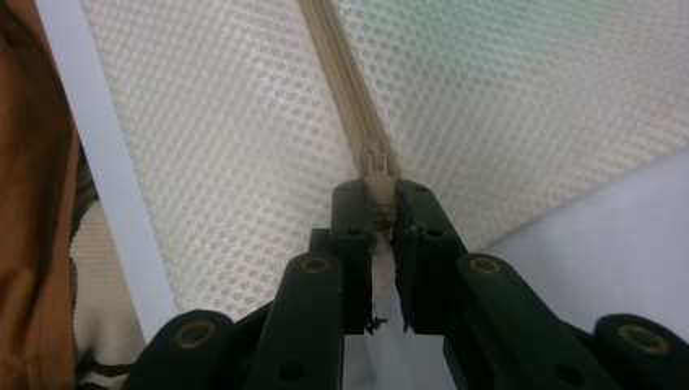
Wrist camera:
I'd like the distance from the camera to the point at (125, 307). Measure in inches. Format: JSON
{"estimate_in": 7.6}
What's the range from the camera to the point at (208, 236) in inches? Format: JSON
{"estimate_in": 5.0}
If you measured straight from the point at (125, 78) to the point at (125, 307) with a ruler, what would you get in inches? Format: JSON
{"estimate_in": 5.0}
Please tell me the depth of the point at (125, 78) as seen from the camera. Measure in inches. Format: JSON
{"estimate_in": 5.4}
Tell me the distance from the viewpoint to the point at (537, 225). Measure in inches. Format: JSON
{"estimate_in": 5.3}
